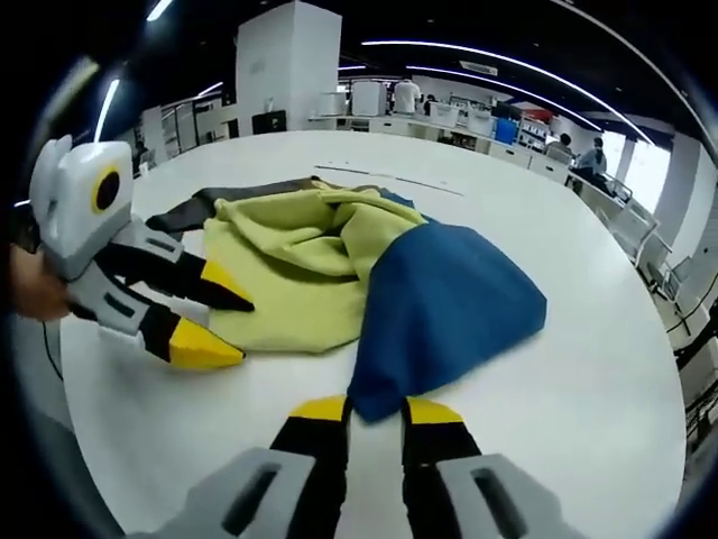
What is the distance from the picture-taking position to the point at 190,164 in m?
0.64

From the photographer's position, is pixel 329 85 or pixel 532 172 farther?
pixel 329 85

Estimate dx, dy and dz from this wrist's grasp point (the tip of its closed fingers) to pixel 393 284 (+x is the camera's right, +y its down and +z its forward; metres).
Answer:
(0.001, -0.057, 0.010)

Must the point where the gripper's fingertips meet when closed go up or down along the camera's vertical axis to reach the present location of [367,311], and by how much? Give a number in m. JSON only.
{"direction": "up", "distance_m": 0.040}

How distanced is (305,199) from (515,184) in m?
0.53

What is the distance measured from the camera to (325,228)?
20.7 cm

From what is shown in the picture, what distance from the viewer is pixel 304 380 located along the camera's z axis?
124 mm

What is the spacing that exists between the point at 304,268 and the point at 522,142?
671.4 centimetres

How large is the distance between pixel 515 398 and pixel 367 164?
47.1 centimetres

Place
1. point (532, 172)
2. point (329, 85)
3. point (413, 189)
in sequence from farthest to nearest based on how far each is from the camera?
point (329, 85), point (532, 172), point (413, 189)

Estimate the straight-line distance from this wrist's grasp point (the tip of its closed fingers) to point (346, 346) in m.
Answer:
0.04

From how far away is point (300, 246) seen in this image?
0.608 feet

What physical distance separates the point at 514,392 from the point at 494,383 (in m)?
0.02

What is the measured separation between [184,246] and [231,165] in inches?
16.92

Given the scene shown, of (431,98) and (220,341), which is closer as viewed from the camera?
(220,341)

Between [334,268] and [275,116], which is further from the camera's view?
[275,116]

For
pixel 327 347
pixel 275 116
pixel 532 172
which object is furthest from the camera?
pixel 275 116

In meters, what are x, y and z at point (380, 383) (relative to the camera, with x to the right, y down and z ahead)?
(0.005, 0.051, 0.118)

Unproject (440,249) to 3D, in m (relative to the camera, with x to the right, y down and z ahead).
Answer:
(0.044, -0.024, 0.145)

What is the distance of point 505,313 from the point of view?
0.14m

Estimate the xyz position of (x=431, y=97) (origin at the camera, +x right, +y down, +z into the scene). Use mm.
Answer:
(1552, -4951, 4532)

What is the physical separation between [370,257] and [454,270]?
5.9 cm

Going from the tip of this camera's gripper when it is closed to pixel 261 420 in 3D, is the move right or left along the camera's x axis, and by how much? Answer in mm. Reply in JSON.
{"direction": "left", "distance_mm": 71}

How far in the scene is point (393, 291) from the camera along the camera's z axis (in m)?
0.14

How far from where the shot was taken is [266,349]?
0.442ft

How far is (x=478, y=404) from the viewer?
4.55 inches

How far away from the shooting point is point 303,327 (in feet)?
0.48
